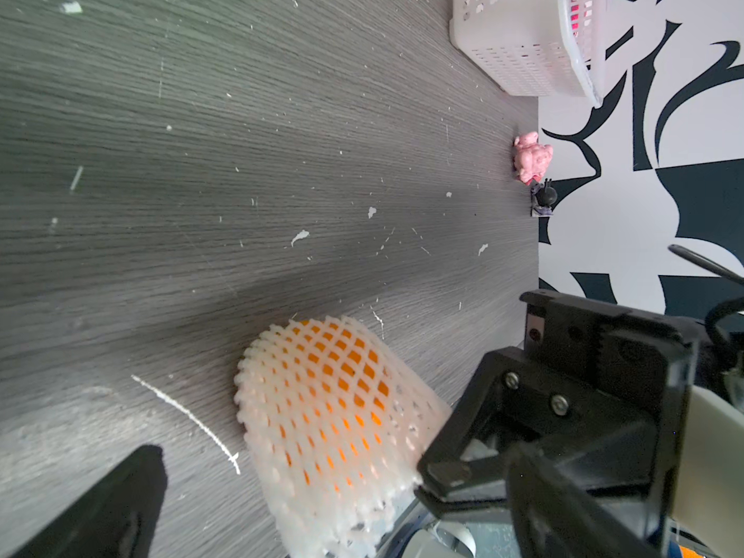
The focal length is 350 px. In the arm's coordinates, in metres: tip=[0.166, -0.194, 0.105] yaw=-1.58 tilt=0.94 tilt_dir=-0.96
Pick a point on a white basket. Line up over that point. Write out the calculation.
White basket: at (529, 8)
Where the gripper would land: (170, 391)
Error right in the image ≈ 0.250 m
Error up in the image ≈ 0.249 m
Image right, in the arm's axes = (cos(yaw), sin(yaw)) = (cos(-1.58), sin(-1.58)) = (-0.009, -1.000)
Image up, in the arm's axes = (-sin(yaw), cos(yaw)) = (1.000, -0.009)
Move = error right * image right + error up * image up = 0.250 * (-0.009, -1.000) + 0.249 * (1.000, -0.009) = (0.247, -0.252) m
New position = tip + move = (0.166, -0.194) + (0.247, -0.252) = (0.413, -0.446) m
Length of the move = sqrt(0.247^2 + (-0.252)^2) = 0.353 m
Lined up already (within 0.02 m)? 0.353 >= 0.02, so no
